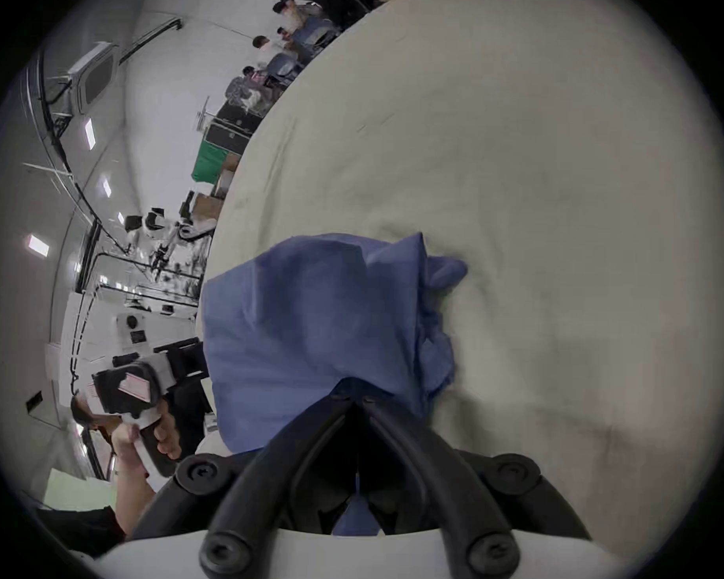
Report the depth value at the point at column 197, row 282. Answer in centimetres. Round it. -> 375 cm
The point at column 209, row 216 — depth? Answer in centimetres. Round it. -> 547 cm
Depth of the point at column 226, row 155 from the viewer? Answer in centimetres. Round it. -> 606 cm
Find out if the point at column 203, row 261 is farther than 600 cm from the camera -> nope
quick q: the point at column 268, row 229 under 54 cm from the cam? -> yep
